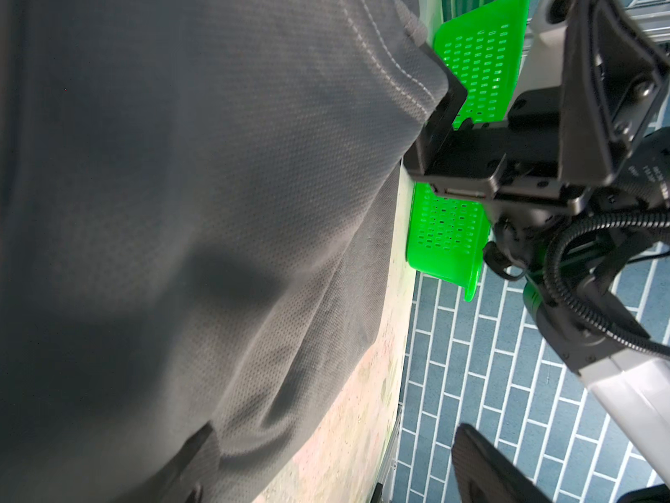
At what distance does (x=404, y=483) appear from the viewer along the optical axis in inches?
29.01

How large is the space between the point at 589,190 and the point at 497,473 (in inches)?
5.89

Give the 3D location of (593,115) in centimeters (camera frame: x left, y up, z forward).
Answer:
(-11.0, 5.3, 12.4)

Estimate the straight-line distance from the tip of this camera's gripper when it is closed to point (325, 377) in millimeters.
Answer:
77

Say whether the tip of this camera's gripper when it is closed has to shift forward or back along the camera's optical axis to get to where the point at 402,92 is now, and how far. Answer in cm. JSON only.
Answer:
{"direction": "forward", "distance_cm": 3.6}

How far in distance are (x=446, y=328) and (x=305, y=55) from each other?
0.654m

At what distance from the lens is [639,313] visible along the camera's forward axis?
0.510 m

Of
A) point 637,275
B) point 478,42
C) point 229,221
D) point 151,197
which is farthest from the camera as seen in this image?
point 637,275

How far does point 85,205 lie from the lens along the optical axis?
54 mm

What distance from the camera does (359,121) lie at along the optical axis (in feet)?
0.371

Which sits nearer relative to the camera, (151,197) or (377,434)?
(151,197)

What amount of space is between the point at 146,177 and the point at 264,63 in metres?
0.044

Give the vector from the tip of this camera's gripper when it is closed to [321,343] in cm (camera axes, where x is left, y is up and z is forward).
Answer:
(0.6, 0.7, 6.9)

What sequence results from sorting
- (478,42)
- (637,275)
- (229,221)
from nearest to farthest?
(229,221) < (478,42) < (637,275)

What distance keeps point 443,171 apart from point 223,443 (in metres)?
0.190

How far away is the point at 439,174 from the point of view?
0.646ft

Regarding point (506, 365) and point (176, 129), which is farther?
point (506, 365)

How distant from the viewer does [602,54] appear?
5.04 inches

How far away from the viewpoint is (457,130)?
0.210 m

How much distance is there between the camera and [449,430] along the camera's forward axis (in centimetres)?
66.9

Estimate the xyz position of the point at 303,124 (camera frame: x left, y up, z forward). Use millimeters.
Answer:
(10, 38, 95)

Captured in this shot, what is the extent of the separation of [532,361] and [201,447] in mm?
689

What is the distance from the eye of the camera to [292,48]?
8.6 centimetres

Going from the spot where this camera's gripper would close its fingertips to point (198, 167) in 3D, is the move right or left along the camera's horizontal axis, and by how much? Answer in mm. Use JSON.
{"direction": "left", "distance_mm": 33}

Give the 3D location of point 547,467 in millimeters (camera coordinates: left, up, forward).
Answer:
(-462, -439, 582)

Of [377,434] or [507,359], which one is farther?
[507,359]

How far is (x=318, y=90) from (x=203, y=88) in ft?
0.130
